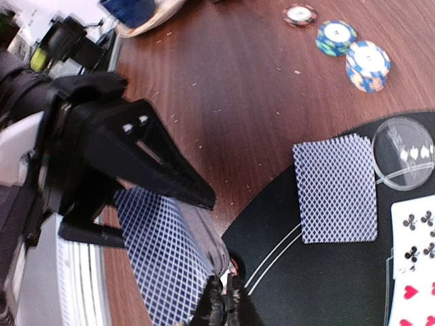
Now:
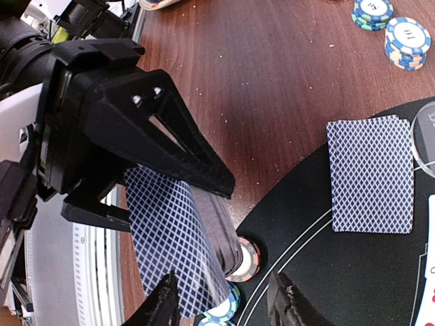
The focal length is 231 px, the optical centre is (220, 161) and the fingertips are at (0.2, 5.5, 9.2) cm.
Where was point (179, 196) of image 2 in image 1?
[166, 212]
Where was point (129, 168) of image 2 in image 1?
[117, 190]
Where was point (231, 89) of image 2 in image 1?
[204, 116]
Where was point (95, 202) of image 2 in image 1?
[90, 222]
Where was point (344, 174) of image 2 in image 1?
[310, 191]
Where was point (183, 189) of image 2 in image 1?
[169, 206]
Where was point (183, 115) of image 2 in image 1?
[165, 140]
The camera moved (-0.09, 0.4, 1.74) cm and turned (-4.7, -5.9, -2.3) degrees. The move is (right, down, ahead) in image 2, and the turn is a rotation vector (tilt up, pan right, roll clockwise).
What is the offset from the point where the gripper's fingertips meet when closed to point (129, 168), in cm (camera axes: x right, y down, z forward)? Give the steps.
In image 1: (117, 190)
Lens distortion: too large to triangulate
Estimated depth ≈ 14.2 cm
Right of the camera ≈ -5.9 cm
Down from the camera ≈ 0.4 cm
Offset = (right, down, depth) - fingertips = (-5.9, 0.4, 14.2) - (0.2, 5.5, 9.2) = (-6.1, -5.1, 5.0) cm
Would the fingertips close on that exact spot? no
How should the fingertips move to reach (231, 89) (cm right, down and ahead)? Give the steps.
In image 1: (204, 116)
Lens distortion: small
With the camera's turn undone = (204, 116) rotated by (4.7, 5.9, 2.3) degrees = (230, 96)
Disparity in y = 96 - 89 = 7 px, too small to triangulate
Estimated depth ≈ 23.3 cm
Right of the camera ≈ 1.1 cm
Down from the camera ≈ -7.5 cm
Offset = (right, down, depth) - fingertips = (1.1, -7.5, 23.3) - (0.2, 5.5, 9.2) = (0.9, -13.0, 14.1) cm
Would the fingertips close on that exact spot? no
